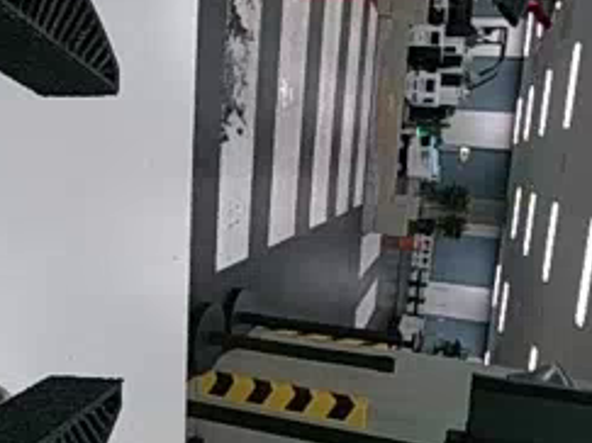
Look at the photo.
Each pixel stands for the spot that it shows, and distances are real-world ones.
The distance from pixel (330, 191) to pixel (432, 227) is 10.03 metres.
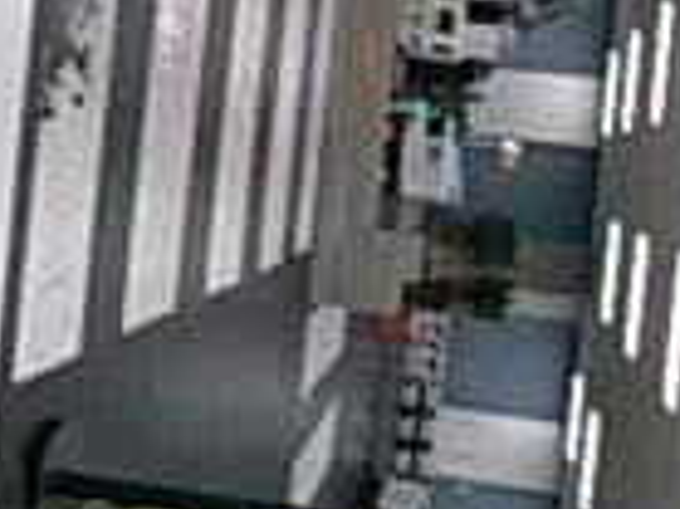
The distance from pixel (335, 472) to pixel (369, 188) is 3.17 metres.
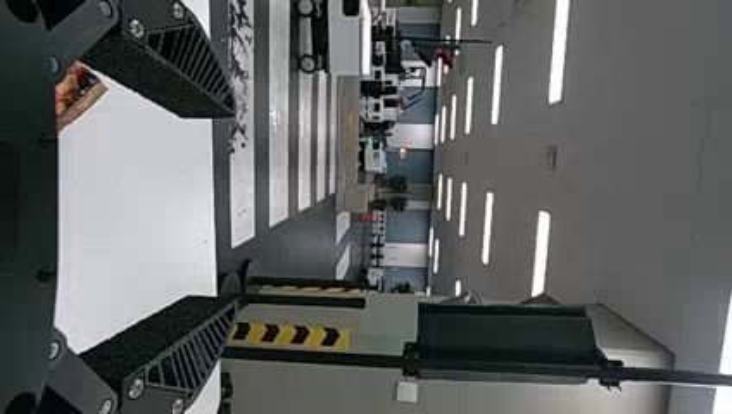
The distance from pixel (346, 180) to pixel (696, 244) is 5.43 metres.
